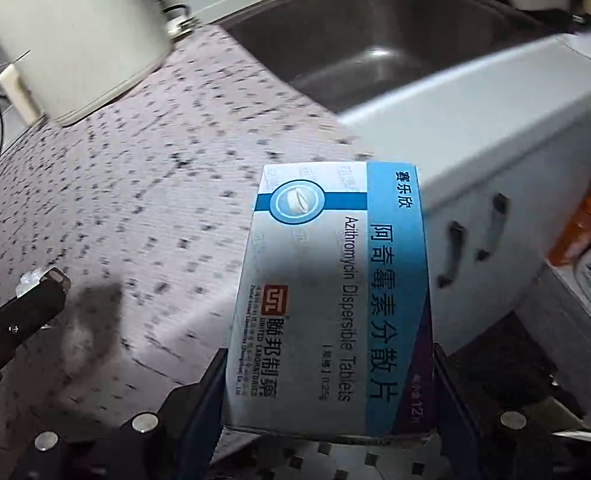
**Question:** Give the pixel coordinates of any cabinet handles.
**Answer:** (454,254)

**Question:** Which one is farther, camera-wise: the table at pixel (122,207) or pixel (261,241)?
**Answer:** The table at pixel (122,207).

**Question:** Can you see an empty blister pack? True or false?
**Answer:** False.

**Question:** Which is nearer to the camera, would you say: pixel (62,397) or pixel (520,433)?
**Answer:** Pixel (520,433).

**Question:** What distance separates pixel (283,302) from the medicine box at pixel (327,302)?
**Answer:** Roughly 1.4 cm.

